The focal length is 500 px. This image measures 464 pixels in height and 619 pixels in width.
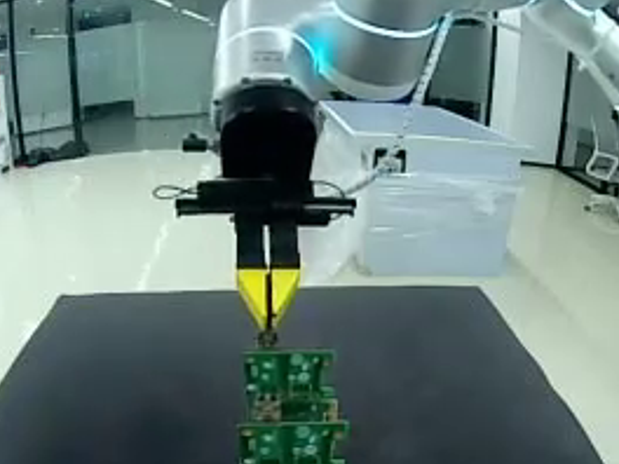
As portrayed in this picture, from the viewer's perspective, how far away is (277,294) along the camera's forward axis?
1.101 ft

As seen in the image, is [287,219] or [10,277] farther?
[10,277]

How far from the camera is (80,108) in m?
5.293

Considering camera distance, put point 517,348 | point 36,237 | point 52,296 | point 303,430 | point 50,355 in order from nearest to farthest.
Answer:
1. point 303,430
2. point 50,355
3. point 517,348
4. point 52,296
5. point 36,237

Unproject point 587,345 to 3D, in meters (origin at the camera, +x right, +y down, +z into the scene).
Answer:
(1.326, 0.487, 2.042)

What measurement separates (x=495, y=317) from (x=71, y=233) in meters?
3.209

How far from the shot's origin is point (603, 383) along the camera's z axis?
1756 mm

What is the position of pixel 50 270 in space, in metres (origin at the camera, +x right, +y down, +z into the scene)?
(-1.562, 0.169, 2.694)

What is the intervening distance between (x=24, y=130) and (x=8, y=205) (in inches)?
65.56

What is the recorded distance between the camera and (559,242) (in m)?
3.360

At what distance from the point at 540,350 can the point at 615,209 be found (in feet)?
10.408

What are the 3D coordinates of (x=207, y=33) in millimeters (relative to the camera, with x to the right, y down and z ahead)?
(-1150, -2314, 5283)

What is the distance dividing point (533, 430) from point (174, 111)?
5577 millimetres

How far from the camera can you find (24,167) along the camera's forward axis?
5.414m

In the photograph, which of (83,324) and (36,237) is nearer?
(83,324)

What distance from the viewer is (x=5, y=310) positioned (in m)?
2.255

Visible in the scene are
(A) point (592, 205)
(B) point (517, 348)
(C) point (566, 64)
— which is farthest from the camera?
(C) point (566, 64)

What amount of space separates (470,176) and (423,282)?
626mm

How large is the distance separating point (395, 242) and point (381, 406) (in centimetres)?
205.3

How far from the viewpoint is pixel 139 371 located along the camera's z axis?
21.84 inches

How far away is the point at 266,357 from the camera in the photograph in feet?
1.106

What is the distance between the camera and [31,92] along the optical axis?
513.6 cm
